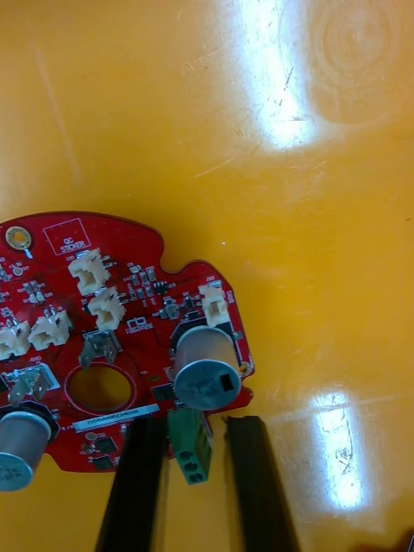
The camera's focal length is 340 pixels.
Which has the larger depth value, point x=192, y=210 or point x=34, y=480?
point x=34, y=480
Roughly how far is point x=13, y=241 from point x=32, y=229 in the actual scene? Give it in centimetres. Just the number.
0.6
Would you say point x=32, y=229 lies more than 20 cm from where the camera is? Yes or no?
No
So how far away from us is point x=208, y=90 in this picture? Give it in centimetres. Just the number.
8.6
